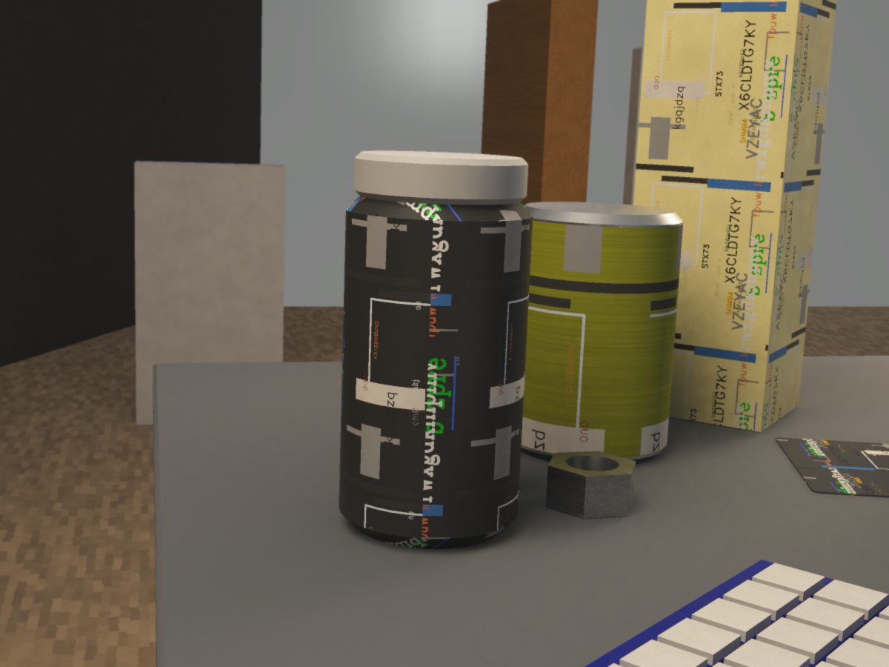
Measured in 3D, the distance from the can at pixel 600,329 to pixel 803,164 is 165 millimeters.
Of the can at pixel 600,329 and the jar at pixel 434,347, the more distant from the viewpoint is the can.
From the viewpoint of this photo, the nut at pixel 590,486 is 456 millimeters away.
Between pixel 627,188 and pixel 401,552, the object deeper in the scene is pixel 627,188.
